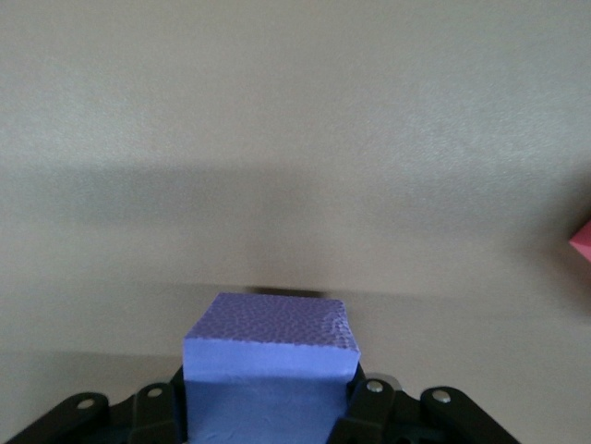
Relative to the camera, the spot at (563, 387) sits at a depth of 19.2 centimeters.
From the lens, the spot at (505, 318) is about 18.6 centimeters away.
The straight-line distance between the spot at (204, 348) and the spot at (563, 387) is 19.6 centimeters.
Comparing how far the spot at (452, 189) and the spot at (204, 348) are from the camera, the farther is the spot at (452, 189).
